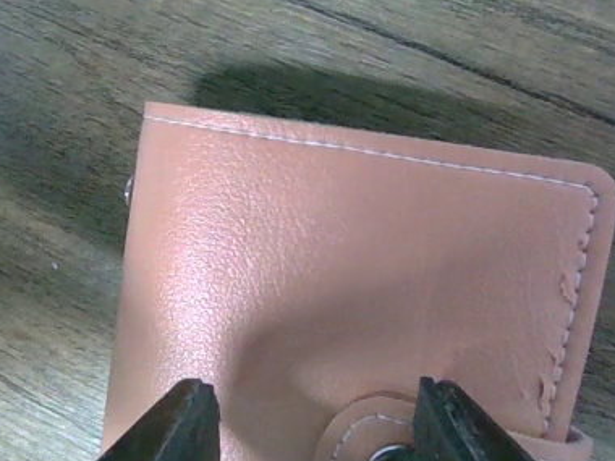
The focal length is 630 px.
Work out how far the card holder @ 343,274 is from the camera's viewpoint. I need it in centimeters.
9.7cm

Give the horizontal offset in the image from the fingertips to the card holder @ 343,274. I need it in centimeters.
0.4cm right

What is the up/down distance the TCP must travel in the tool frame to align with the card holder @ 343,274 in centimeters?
1.9cm up

